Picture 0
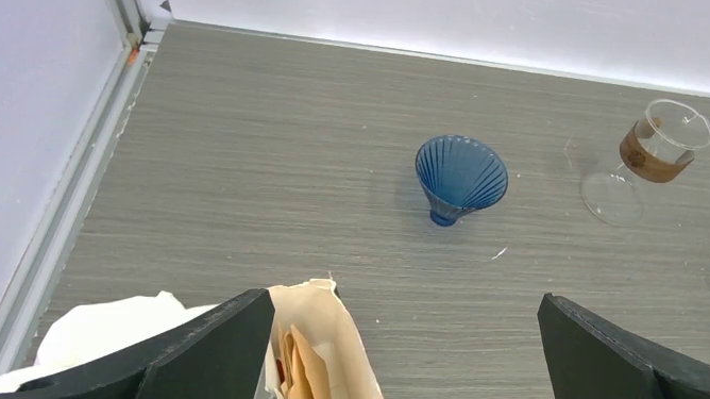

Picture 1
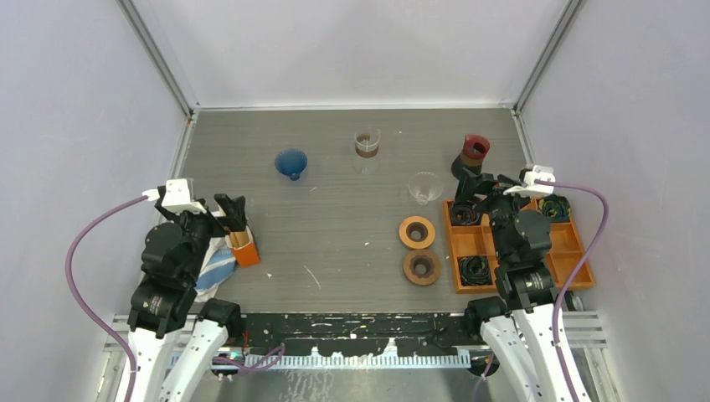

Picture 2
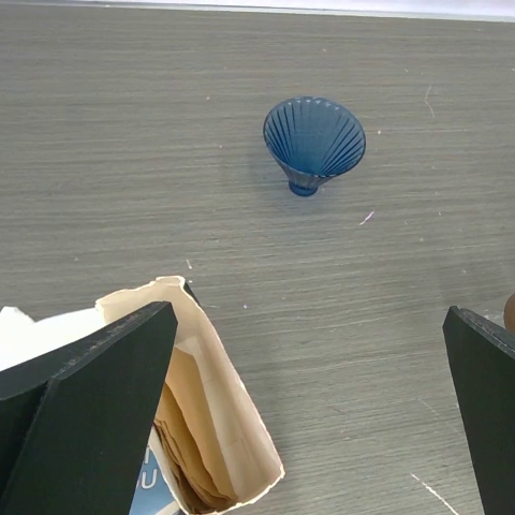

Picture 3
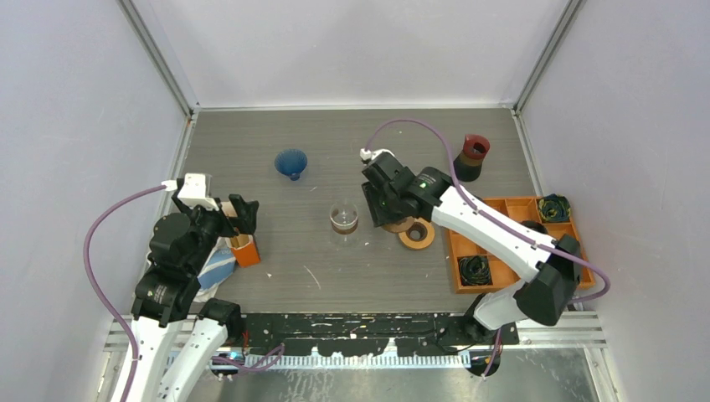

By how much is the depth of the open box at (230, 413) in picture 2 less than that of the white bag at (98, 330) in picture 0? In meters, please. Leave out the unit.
0.105

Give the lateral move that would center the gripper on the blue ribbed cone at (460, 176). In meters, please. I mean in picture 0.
0.056 right

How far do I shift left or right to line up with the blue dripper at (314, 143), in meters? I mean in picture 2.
0.003 right

